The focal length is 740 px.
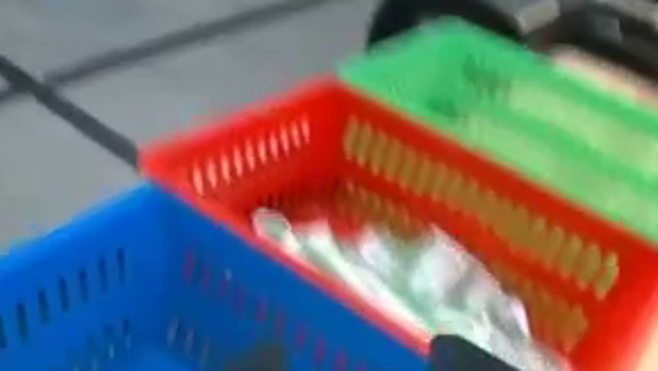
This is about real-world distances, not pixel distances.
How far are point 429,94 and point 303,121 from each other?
0.383ft

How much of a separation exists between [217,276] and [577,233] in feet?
0.438

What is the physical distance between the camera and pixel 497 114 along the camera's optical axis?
0.390 metres

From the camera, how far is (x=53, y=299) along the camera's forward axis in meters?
0.199

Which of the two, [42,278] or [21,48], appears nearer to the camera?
[42,278]

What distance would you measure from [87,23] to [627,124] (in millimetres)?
2352

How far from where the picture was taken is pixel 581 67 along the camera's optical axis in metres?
0.542

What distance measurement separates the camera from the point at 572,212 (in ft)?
0.885

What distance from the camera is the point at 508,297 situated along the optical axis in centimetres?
27.9

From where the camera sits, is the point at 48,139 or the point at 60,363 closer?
the point at 60,363

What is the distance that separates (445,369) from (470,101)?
1.028 ft

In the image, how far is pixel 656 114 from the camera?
350 millimetres

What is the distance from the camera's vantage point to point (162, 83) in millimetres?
2213

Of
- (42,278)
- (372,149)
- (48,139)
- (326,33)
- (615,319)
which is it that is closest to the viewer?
(42,278)

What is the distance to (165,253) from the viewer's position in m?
0.226

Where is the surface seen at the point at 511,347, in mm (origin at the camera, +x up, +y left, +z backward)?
(-56, -63, -253)

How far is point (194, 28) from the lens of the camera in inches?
101.57

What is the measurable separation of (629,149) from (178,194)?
23.4 centimetres

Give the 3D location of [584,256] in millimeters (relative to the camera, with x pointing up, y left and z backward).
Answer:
(-26, -92, -270)

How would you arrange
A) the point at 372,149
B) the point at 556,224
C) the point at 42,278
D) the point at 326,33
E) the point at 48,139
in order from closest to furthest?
the point at 42,278
the point at 556,224
the point at 372,149
the point at 48,139
the point at 326,33

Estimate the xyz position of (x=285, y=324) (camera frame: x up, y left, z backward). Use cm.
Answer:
(-4.0, 1.2, -20.8)

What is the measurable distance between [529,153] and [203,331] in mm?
220

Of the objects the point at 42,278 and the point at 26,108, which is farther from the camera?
the point at 26,108
